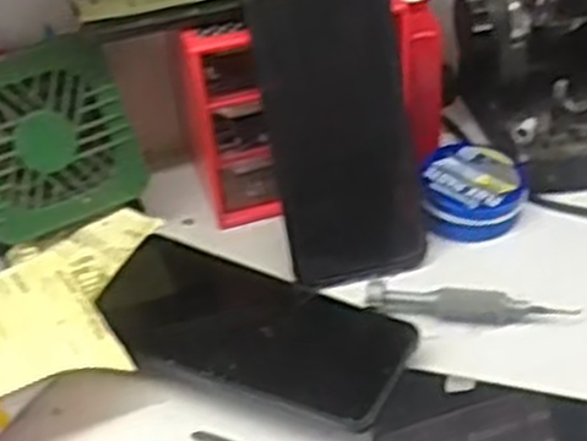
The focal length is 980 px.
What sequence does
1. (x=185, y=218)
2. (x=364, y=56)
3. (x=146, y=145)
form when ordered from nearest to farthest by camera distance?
(x=364, y=56), (x=185, y=218), (x=146, y=145)

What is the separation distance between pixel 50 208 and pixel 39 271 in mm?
50

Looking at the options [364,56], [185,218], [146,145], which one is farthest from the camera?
[146,145]

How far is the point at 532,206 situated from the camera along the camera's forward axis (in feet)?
1.907

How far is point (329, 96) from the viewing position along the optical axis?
53.4 cm

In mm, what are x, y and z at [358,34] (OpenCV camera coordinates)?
(35, -98, 531)

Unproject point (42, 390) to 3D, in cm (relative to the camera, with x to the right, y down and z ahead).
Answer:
(-12.5, 8.5, 48.5)

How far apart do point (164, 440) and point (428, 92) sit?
26.2 cm

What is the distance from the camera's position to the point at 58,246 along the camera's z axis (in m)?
0.563

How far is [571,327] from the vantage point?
19.76 inches

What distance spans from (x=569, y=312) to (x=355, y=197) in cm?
13.1

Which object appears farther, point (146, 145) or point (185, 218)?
point (146, 145)

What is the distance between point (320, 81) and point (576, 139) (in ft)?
0.631

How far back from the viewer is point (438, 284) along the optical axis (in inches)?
20.58

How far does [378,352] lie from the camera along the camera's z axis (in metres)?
0.472

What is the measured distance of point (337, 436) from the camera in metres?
0.445

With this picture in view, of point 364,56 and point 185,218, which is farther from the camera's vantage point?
point 185,218

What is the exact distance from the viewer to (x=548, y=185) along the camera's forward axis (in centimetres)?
58.9

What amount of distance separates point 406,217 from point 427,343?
8.2cm

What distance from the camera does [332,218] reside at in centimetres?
53.9

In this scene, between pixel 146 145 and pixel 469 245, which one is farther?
pixel 146 145

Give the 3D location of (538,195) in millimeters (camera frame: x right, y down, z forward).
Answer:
(147, -15, 584)
